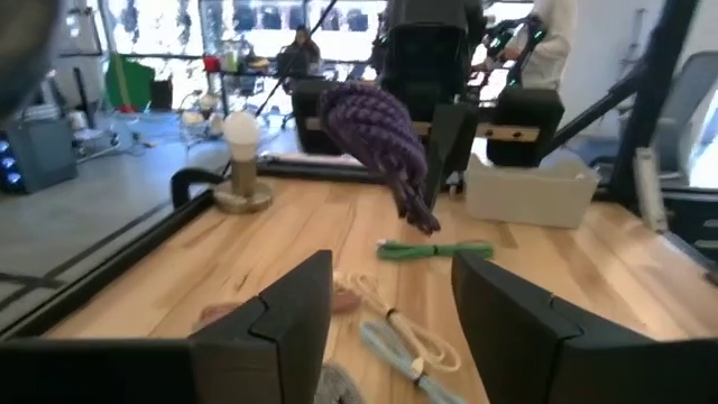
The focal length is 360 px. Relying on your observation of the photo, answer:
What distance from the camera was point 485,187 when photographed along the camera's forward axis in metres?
0.574

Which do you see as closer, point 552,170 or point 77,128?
point 552,170

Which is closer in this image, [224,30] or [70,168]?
[70,168]

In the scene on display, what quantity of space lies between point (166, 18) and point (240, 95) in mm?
1226

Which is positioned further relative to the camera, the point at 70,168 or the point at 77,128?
the point at 77,128

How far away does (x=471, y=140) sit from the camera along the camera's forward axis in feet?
0.845

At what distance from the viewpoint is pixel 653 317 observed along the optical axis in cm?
38.3

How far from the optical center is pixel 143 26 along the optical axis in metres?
4.071

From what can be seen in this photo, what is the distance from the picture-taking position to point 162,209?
8.647 feet

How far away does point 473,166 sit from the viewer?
0.639 m

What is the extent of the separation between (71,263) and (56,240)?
347 millimetres

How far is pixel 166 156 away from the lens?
378.3 centimetres

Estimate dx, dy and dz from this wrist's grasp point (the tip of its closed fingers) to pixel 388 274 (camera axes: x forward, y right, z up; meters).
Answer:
(0.336, 0.023, -0.065)

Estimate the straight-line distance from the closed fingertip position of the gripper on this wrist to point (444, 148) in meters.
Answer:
0.150

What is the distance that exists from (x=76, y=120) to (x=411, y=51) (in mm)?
4474

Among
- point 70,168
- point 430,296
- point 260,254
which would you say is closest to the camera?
point 430,296

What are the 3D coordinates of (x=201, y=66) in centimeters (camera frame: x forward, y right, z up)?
(411.6, -182.3, 158.4)

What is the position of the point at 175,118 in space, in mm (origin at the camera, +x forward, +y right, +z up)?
(4264, -2192, 1031)

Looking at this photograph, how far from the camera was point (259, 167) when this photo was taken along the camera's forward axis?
76.7 centimetres

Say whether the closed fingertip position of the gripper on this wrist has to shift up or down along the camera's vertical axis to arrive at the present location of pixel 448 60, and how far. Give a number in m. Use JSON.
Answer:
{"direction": "up", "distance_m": 0.119}

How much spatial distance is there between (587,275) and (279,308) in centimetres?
49.3

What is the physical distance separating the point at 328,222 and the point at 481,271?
0.492 metres

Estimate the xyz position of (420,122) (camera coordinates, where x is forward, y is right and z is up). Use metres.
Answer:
(0.267, 0.043, 0.061)

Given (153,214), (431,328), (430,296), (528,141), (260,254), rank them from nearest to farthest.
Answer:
1. (528,141)
2. (431,328)
3. (430,296)
4. (260,254)
5. (153,214)

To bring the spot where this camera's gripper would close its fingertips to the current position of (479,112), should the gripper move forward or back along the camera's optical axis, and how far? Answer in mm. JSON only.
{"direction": "forward", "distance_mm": 147}

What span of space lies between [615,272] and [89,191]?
3.536m

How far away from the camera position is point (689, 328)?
1.213 feet
